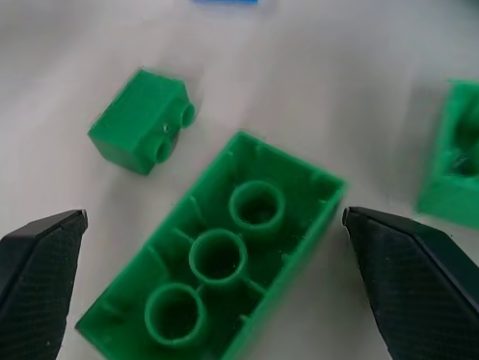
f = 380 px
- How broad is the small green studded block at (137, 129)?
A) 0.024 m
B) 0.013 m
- A
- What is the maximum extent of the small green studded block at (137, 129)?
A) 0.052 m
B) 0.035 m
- B
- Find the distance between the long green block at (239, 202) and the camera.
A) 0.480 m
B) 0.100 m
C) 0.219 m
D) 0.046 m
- B
